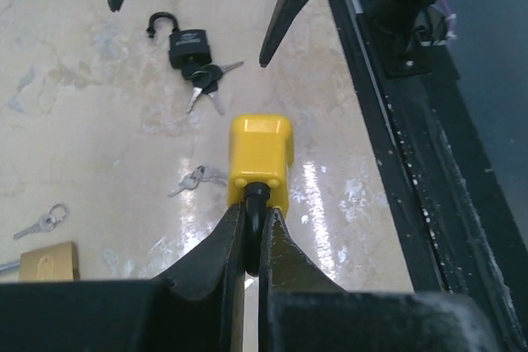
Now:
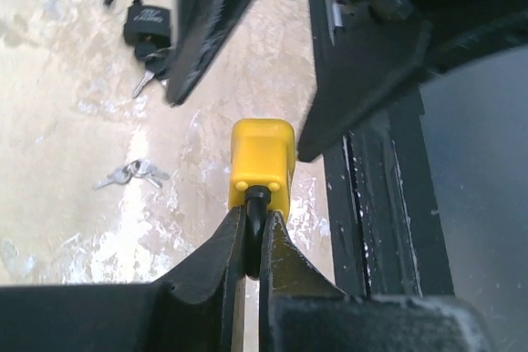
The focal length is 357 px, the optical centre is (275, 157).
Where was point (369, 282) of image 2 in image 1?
[436, 245]
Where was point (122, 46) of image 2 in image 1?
[170, 71]
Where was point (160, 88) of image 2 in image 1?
[208, 100]
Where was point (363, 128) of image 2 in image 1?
[401, 101]
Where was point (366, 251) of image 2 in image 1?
[426, 216]
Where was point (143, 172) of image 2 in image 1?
[208, 176]
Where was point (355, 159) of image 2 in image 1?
[399, 132]
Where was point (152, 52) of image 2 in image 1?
[197, 70]
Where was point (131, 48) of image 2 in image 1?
[178, 71]
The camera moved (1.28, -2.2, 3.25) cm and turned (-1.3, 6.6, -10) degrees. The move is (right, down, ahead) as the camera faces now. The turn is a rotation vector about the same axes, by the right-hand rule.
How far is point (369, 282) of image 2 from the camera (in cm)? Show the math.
Match in image 1: (436, 245)
Lens distortion: small
Corrected for the turn = (436, 245) rotated by (1.3, -6.6, 10) degrees = (372, 255)
Parallax in y = 255 - 282 = -27 px
Pixels from centre = 255 - 157 = 98 px
Depth = (focal length * move down - pixels from centre * move ahead) / parallax = (357 * (-2.2) - 98 * 3.25) / (-27) = (-785.4 - 318.5) / (-27) = -1103.9 / (-27) = 40.9 cm
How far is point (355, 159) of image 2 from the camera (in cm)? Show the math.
Match in image 1: (399, 132)
Lens distortion: small
Corrected for the turn = (399, 132) rotated by (1.3, -6.6, 10) degrees = (358, 143)
Parallax in y = 143 - 159 = -16 px
Pixels from centre = 143 - 157 = -14 px
Depth = (focal length * move down - pixels from centre * move ahead) / parallax = (357 * (-2.2) - (-14) * 3.25) / (-16) = (-785.4 - (-45.5)) / (-16) = -739.9 / (-16) = 46.2 cm
